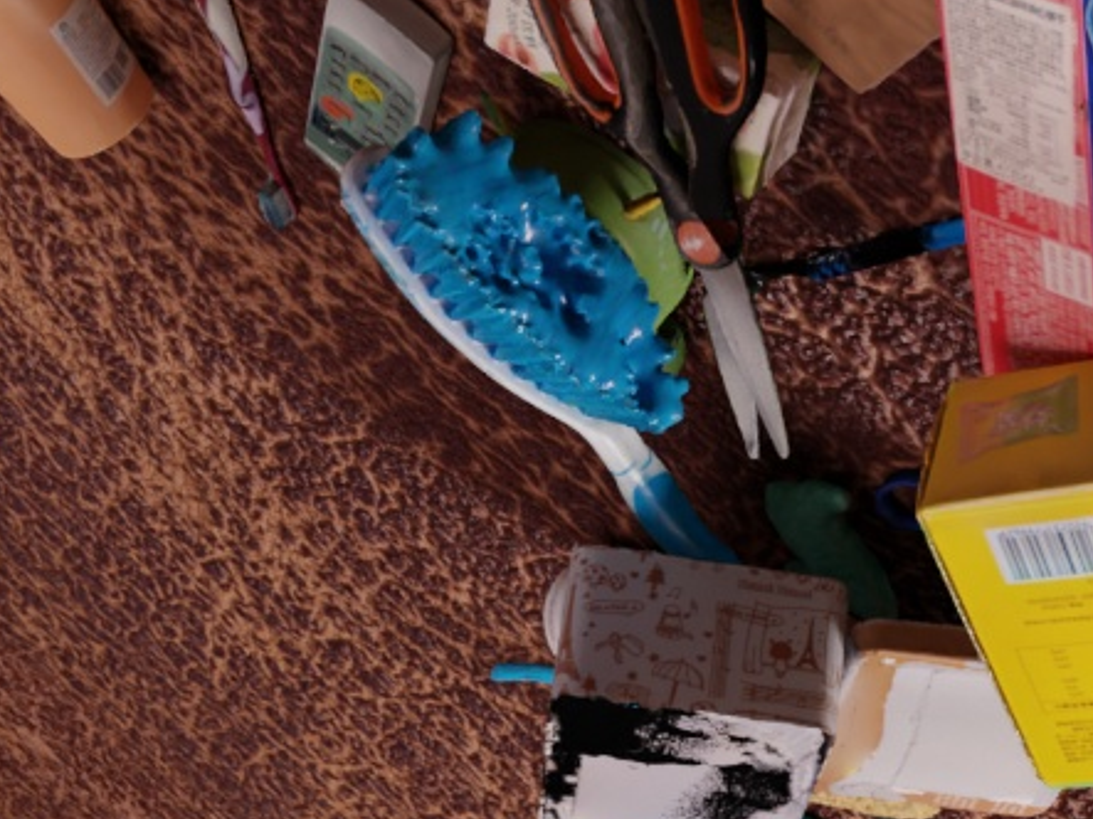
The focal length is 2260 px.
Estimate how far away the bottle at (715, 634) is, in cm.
118.4
